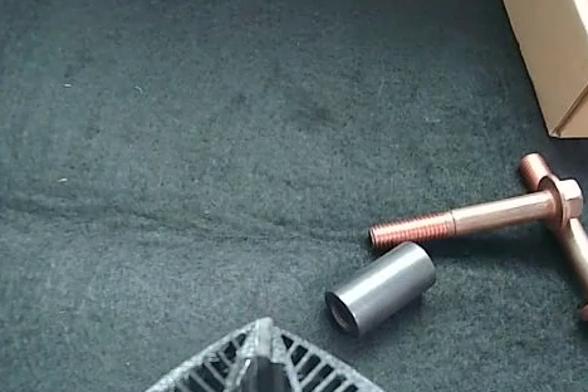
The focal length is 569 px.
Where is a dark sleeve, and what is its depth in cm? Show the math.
Location: (382, 292)
Edges: (335, 321), (429, 257)
Apparent size = √((429 - 335)² + (321 - 257)²) = 114 px
True size ≈ 3.7 cm
Depth = focal length × true size / apparent size = 569 × 3.7 / 114 = 18.5 cm
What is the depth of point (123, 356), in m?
0.172
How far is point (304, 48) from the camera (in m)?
0.232
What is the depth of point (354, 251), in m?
0.197
